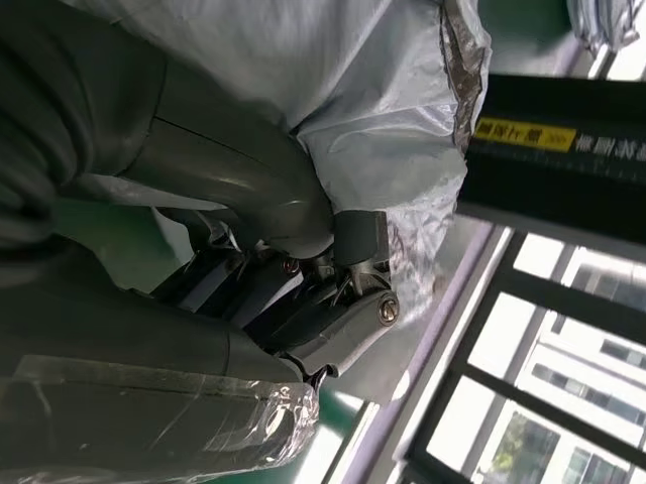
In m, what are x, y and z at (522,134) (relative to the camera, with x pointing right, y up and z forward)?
(0.181, 0.098, 0.381)

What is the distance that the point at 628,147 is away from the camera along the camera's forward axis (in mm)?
321

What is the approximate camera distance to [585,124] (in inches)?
13.72

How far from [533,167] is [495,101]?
3.62 inches

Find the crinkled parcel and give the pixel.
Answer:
(374, 101)

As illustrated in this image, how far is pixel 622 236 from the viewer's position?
29.7 centimetres

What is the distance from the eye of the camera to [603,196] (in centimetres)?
31.6

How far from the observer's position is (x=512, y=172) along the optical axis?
1.218ft

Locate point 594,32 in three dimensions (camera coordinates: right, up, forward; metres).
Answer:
(0.536, 0.415, 0.816)

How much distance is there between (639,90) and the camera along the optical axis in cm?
33.4

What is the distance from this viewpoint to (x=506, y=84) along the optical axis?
0.41m

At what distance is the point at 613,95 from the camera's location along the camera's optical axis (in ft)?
1.13
